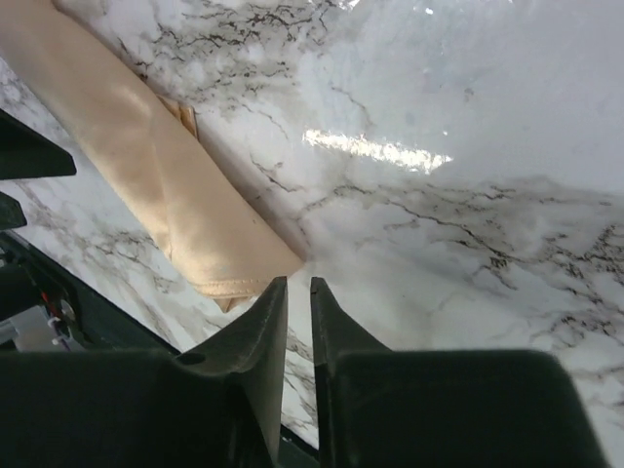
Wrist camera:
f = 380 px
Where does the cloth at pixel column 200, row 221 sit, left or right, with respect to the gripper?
Compared with the jaws, the cloth at pixel column 200, row 221 is off to the left.

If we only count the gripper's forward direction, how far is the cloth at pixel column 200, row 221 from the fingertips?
For the fingertips to be even with the cloth at pixel column 200, row 221, the arm must advance 40 mm.

